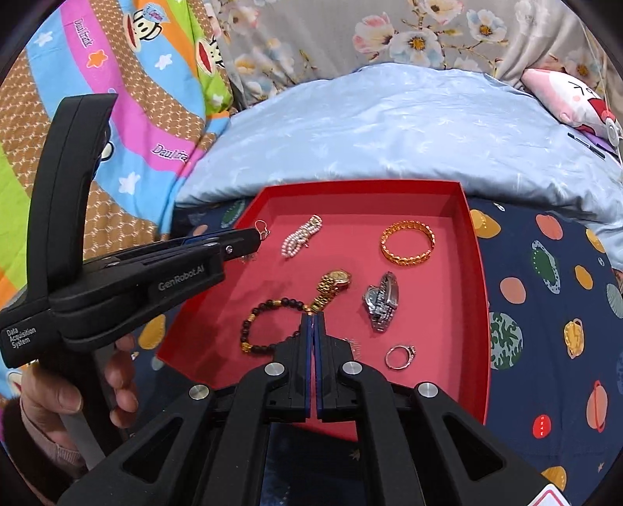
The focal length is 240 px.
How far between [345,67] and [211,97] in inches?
21.96

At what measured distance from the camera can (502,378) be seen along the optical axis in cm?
12.1

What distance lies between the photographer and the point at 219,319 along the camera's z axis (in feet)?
0.768

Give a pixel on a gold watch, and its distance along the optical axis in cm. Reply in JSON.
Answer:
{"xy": [331, 288], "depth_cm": 21.3}

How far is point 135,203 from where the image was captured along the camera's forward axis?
40.7 centimetres

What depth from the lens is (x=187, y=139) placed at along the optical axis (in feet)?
1.734

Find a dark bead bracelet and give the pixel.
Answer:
(261, 327)

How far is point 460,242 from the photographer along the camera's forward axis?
8.07 inches

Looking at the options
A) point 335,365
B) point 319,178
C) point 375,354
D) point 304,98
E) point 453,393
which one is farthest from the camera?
point 304,98

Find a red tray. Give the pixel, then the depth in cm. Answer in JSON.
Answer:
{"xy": [477, 273], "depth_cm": 14.7}

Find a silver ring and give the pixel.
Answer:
[400, 355]

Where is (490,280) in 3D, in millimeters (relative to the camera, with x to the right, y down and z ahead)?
(167, 24, 180)

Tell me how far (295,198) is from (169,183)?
0.332m

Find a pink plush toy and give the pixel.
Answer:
(573,97)

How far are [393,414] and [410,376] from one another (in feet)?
0.385

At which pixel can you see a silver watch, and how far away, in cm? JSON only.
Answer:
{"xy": [382, 301], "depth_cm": 18.8}

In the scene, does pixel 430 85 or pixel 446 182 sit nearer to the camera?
pixel 446 182

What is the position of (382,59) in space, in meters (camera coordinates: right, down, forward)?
(0.289, -0.796, 0.723)

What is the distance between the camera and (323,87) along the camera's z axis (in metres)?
0.780

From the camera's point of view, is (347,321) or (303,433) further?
(347,321)

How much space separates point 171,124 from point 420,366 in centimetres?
74.8

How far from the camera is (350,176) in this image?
0.302 meters

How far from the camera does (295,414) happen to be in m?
0.065
